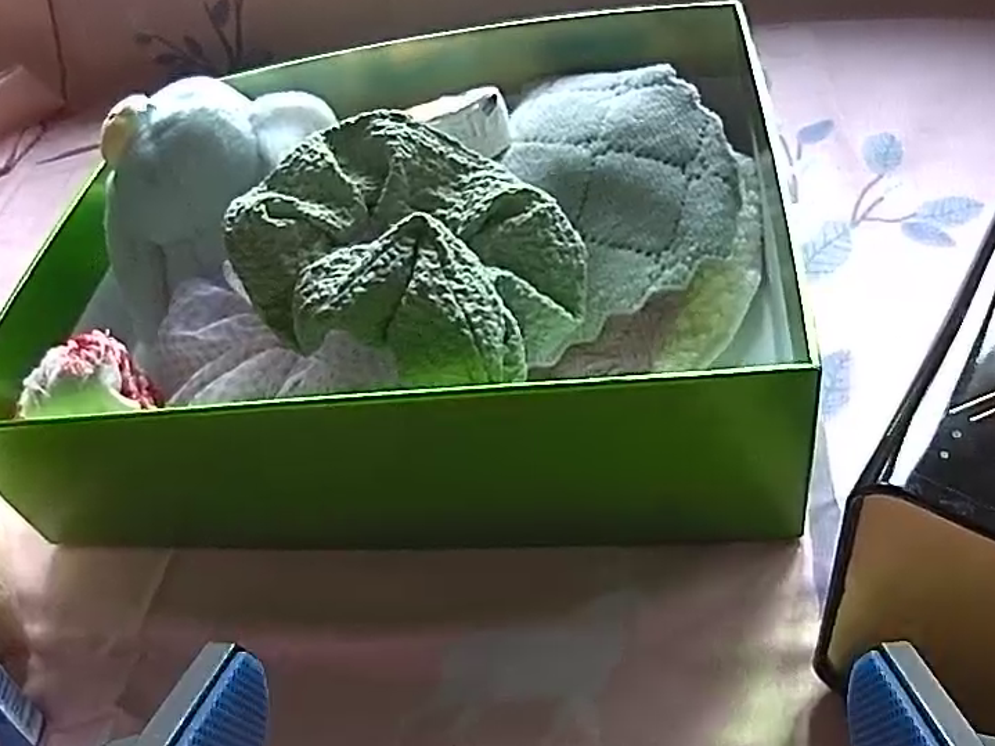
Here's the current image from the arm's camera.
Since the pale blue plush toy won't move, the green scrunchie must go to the left in the image to meet it.
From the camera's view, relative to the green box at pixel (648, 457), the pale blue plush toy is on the left.
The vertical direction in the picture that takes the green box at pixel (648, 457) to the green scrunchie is up.
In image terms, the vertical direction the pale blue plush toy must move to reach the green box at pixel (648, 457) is down.
